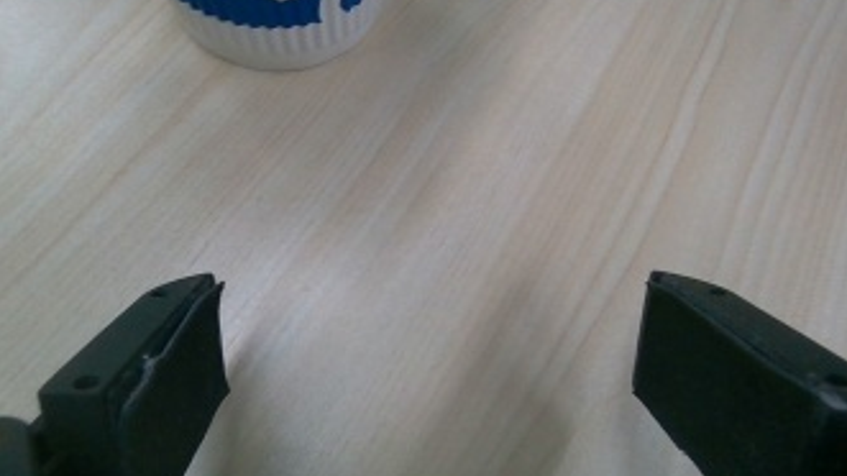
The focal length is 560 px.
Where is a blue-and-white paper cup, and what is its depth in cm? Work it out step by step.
Location: (275, 14)
Edges: (182, 15), (377, 15)
Size in the image = 377 - 182 = 195 px
Physical size: about 4.8 cm
Depth = focal length * physical size / size in the image = 560 * 4.8 / 195 = 13.8 cm
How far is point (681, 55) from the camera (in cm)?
15.8
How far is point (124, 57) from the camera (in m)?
0.141
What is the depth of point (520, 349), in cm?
11.8
